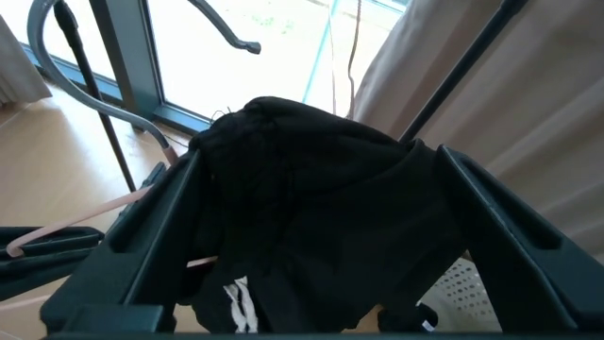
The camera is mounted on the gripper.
**Question:** Depth check: is pixel (484, 125) in front of pixel (453, 315) from the camera's point of view?
A: Yes
B: No
**Answer:** A

**Question:** Depth check: is pixel (49, 178) in front of pixel (557, 202) from the camera's point of view?
A: No
B: Yes
**Answer:** A

**Question:** pixel (438, 30) further than 30 centimeters from cam
A: Yes
B: No
**Answer:** A

